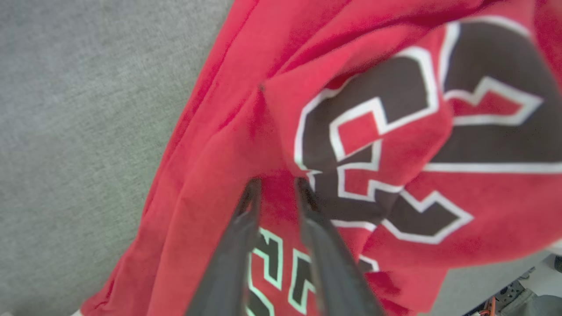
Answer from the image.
The camera sees point 94,226 at a depth of 12 cm.
In this image, the depth of point 145,92 is roughly 12 cm.
The distance separating point 117,120 and point 145,92 is roughly 2 cm.
Taking depth into account, point 189,12 and point 94,226 are 13 cm apart.
Measured in 3D, the distance from point 97,193 to point 63,123 is 4 cm.
In this image, the depth of point 117,120 is roughly 12 cm.
